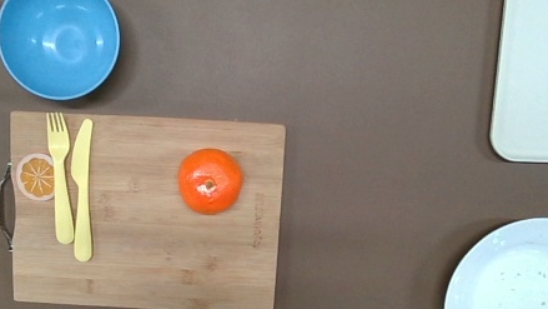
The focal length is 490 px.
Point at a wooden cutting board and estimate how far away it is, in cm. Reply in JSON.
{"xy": [149, 249], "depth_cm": 60.1}
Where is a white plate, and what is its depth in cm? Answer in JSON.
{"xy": [539, 303], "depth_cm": 61.6}
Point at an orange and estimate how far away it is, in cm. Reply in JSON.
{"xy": [210, 182], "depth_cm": 53.3}
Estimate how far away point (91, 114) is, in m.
0.585
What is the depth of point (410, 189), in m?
0.601
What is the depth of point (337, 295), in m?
0.620
